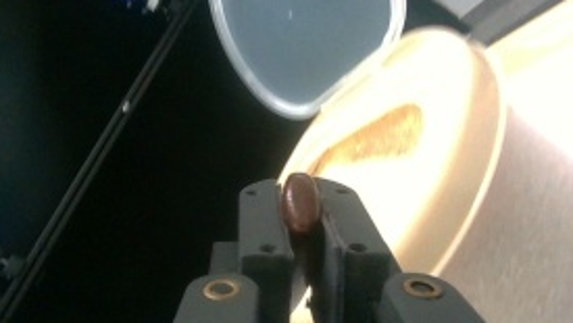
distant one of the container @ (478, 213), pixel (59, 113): Pixel (59, 113).
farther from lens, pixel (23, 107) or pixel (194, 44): Pixel (194, 44).
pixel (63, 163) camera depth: 46.4 in.
